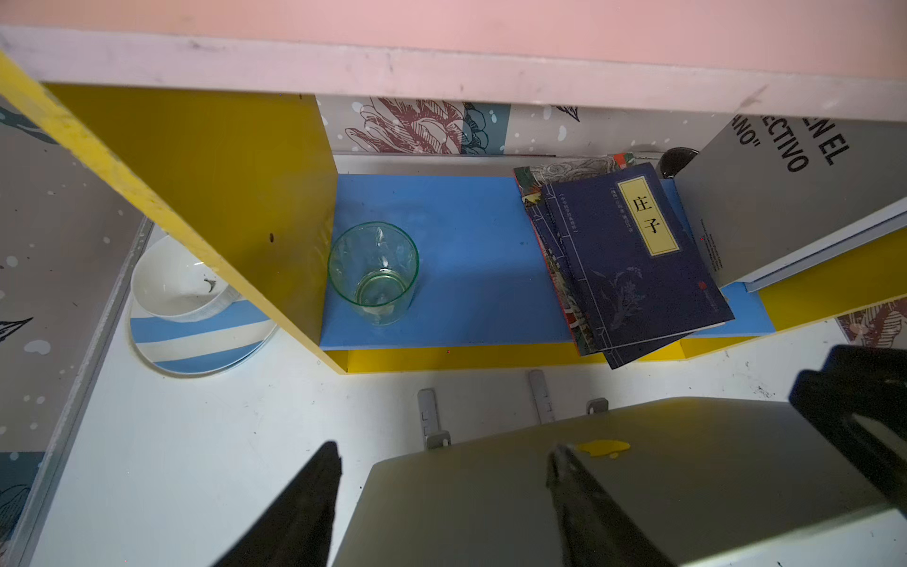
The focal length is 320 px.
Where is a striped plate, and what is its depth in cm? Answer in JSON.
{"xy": [190, 349], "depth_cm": 41.8}
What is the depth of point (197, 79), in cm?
7.7
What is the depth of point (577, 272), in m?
0.33
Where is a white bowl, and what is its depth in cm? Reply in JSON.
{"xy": [181, 292], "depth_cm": 43.0}
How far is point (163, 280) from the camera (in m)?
0.41
